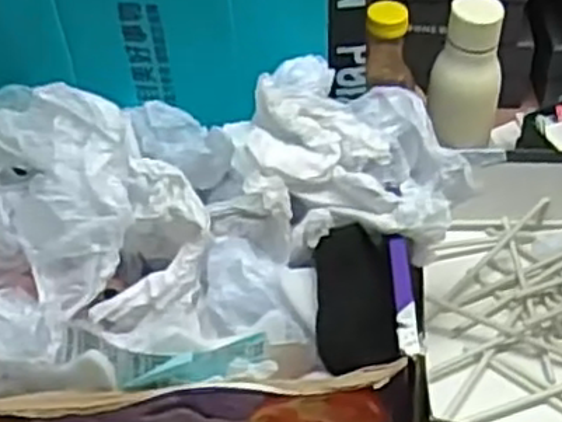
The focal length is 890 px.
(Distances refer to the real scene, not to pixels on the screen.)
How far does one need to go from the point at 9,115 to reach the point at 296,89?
21.5 centimetres

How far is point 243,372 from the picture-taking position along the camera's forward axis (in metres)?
0.628

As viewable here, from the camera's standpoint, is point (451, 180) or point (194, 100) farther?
point (194, 100)

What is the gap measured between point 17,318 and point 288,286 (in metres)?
0.190

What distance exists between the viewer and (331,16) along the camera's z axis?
0.745 metres

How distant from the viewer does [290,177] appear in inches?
27.14

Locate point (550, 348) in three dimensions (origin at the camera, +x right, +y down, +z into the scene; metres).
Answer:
(0.244, 0.125, 0.787)

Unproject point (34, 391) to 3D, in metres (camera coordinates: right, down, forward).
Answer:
(-0.173, 0.129, 0.658)

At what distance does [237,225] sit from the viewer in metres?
0.722

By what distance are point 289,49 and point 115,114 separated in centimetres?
16.8

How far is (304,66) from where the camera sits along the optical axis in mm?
735

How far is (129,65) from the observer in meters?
0.782

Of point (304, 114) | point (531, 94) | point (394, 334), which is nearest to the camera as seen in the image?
point (394, 334)

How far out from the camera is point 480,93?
81.5cm

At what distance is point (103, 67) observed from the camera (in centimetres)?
78.7

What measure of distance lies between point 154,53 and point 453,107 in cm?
27.3

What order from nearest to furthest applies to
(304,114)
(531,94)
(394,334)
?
1. (394,334)
2. (304,114)
3. (531,94)

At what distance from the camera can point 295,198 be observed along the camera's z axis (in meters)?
0.721

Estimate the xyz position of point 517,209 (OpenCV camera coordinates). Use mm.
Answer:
(237, -2, 876)

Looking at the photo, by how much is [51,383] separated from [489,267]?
0.421 metres

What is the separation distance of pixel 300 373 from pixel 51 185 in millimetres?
223

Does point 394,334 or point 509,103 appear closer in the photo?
point 394,334
